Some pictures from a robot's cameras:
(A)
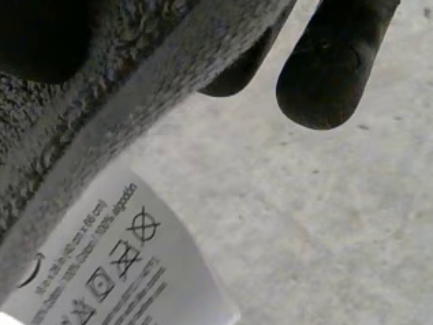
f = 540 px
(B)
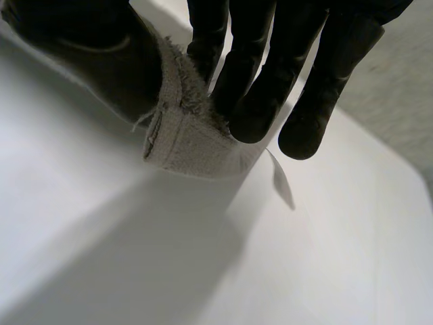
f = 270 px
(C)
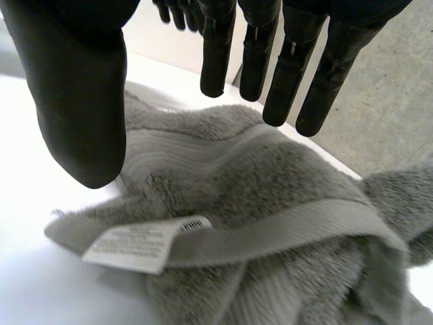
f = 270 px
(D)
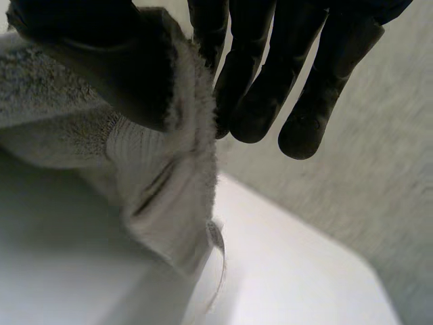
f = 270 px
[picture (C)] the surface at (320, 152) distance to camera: 0.661 meters
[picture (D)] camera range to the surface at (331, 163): 0.625 meters
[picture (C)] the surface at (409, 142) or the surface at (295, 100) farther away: The surface at (295, 100)
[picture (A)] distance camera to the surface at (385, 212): 0.682 meters
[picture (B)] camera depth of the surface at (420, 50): 0.521 meters
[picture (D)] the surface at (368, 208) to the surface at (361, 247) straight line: 0.100 meters
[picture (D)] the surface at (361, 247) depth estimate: 0.637 meters
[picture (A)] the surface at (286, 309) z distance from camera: 0.704 meters
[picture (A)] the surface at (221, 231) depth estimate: 0.706 meters
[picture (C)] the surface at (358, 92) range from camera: 0.628 meters
